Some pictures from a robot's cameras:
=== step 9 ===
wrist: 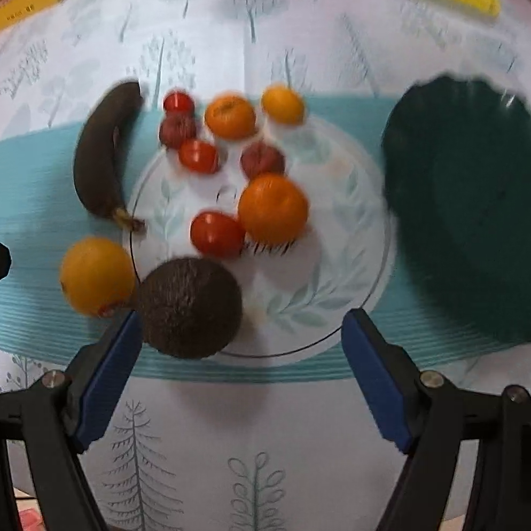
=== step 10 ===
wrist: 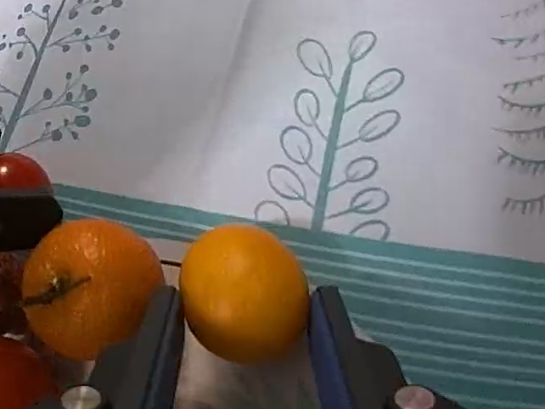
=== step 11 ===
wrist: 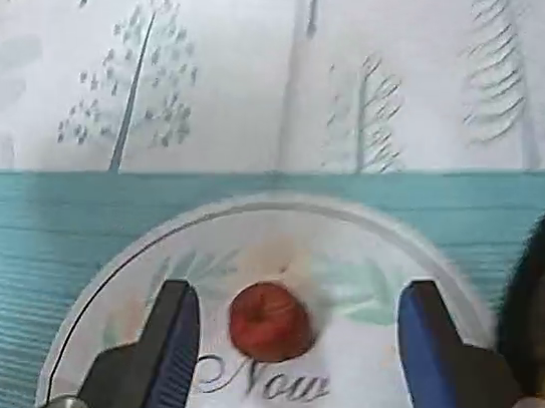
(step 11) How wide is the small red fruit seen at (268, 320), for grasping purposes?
3.3 centimeters
